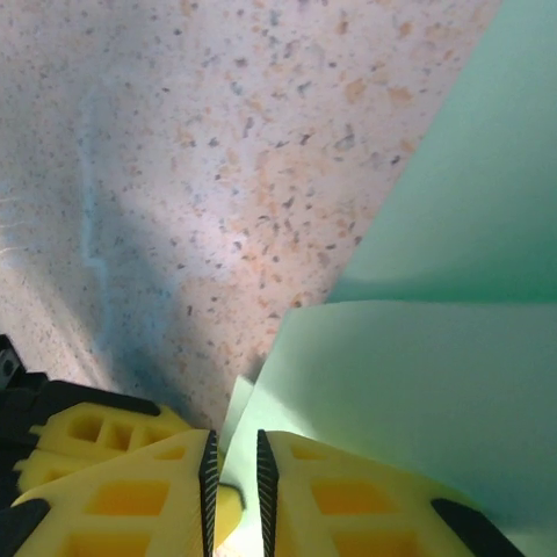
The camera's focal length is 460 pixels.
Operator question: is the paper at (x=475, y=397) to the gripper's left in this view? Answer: No.
